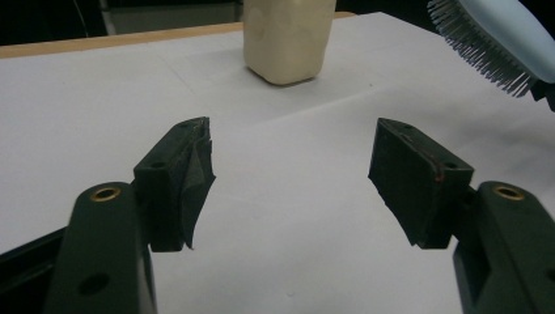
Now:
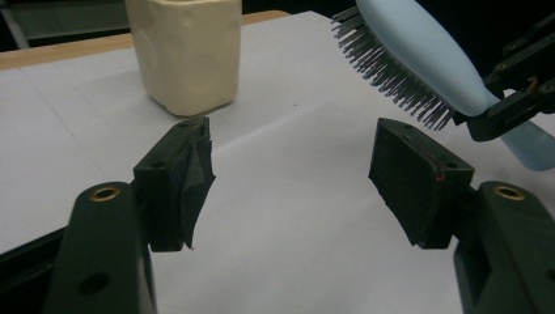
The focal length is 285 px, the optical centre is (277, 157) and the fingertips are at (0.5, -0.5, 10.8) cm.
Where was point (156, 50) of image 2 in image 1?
[266, 22]
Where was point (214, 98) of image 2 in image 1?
[303, 71]
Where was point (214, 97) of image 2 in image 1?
[303, 70]
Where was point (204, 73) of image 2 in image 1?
[301, 46]
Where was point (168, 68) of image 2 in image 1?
[273, 39]
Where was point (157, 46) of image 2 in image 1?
[268, 19]
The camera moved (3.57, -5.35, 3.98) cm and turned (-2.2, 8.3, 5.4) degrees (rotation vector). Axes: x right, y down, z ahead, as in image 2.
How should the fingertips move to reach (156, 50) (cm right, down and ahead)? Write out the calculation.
Match in image 1: (266, 22)
Lens distortion: small
With the camera's turn undone = (266, 22) rotated by (2.2, -8.3, -5.4) degrees = (210, 9)
Parallax in x = 210 - 156 = 54 px
Pixels from centre = 210 - 277 = -67 px
Depth = (focal length * move right - pixels from centre * move ahead) / parallax = (285 * 3.57 - (-67) * 3.98) / 54 = (1017.45 - (-266.66)) / 54 = 1284.11 / 54 = 23.8 cm
Right of the camera ≈ -10.3 cm
Down from the camera ≈ -9.1 cm
Offset = (right, down, depth) - fingertips = (-10.3, -9.1, 23.8) - (0.5, -0.5, 10.8) = (-10.8, -8.6, 13.0) cm
If I closed now, would that point be between the fingertips? no
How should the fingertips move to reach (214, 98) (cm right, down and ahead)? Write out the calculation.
Match in image 1: (303, 71)
Lens distortion: small
With the camera's turn undone = (303, 71) rotated by (2.2, -8.3, -5.4) degrees = (253, 59)
Parallax in x = 253 - 214 = 39 px
Pixels from centre = 253 - 277 = -24 px
Depth = (focal length * move right - pixels from centre * move ahead) / parallax = (285 * 3.57 - (-24) * 3.98) / 39 = (1017.45 - (-95.52)) / 39 = 1112.97 / 39 = 28.5 cm
Right of the camera = (x - centre x) * depth / focal length = (214 - 277) * 28.5 / 285 = -6.3 cm
Down from the camera = (y - centre y) * depth / focal length = (98 - 157) * 28.5 / 285 = -5.9 cm
Offset = (right, down, depth) - fingertips = (-6.3, -5.9, 28.5) - (0.5, -0.5, 10.8) = (-6.8, -5.4, 17.7) cm
If I closed now, would that point be between the fingertips? no
